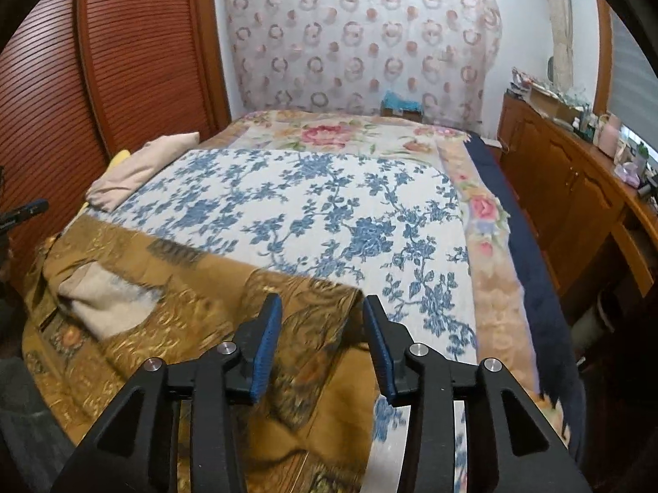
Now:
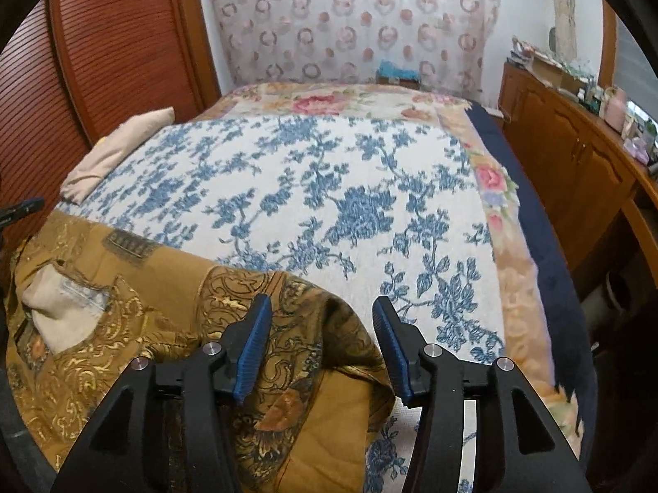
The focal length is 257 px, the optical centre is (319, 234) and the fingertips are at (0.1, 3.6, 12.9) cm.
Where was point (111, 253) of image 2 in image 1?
[159, 258]
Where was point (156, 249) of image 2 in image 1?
[205, 256]
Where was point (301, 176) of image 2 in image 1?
[321, 206]
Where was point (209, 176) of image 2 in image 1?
[243, 201]
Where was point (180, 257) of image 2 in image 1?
[228, 263]
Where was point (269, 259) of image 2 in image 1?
[299, 269]
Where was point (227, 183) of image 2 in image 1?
[260, 208]
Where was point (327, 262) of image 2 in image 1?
[343, 272]
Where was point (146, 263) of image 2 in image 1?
[196, 266]
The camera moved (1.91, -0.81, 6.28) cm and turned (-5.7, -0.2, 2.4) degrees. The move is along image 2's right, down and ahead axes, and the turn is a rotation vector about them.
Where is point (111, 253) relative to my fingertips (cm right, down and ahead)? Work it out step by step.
Same point in image 1: (159, 258)
Lens distortion: too large to triangulate
Estimated depth ≈ 18.3 cm
Right of the camera ≈ -19.7 cm
Down from the camera ≈ 1.8 cm
From the fingertips = (right, down, depth) - fingertips = (-19.7, 1.8, 18.3) - (0.1, 3.6, 12.9) = (-19.8, -1.8, 5.4) cm
If I closed now, would that point be between the fingertips? no
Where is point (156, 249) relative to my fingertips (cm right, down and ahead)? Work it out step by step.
Same point in image 1: (205, 256)
Lens distortion: too large to triangulate
Estimated depth ≈ 16.7 cm
Right of the camera ≈ -12.5 cm
Down from the camera ≈ 1.1 cm
From the fingertips = (right, down, depth) - fingertips = (-12.5, 1.1, 16.7) - (0.1, 3.6, 12.9) = (-12.6, -2.5, 3.8) cm
If I closed now, would that point be between the fingertips? no
